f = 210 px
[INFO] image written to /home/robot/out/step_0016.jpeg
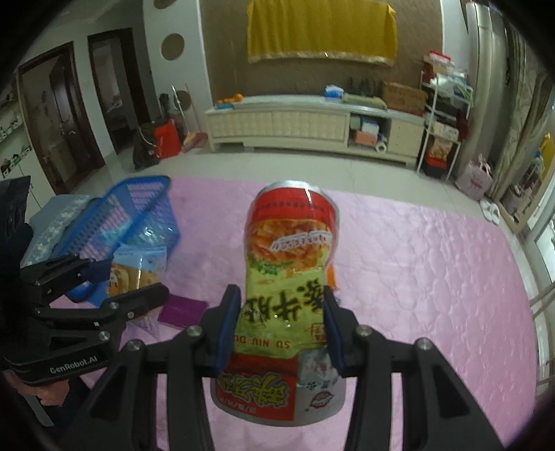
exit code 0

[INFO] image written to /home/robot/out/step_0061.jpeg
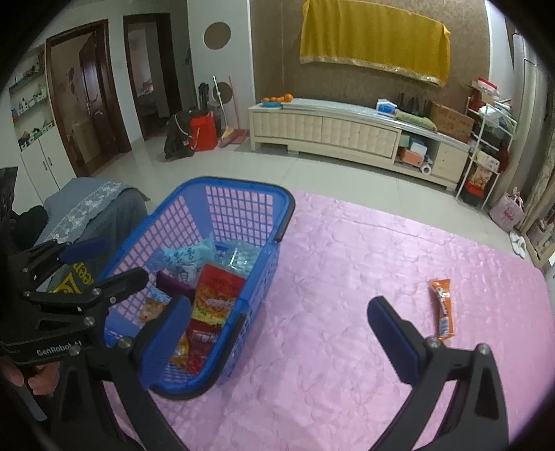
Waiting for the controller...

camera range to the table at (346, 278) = 12.3 inches
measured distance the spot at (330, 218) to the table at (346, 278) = 5.3 inches
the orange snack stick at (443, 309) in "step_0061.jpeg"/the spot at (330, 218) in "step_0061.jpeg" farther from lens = The spot at (330, 218) in "step_0061.jpeg"
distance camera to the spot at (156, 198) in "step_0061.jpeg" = 47.6 inches
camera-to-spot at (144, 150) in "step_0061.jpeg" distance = 74.4 inches
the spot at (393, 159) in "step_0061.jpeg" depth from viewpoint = 49.3 inches
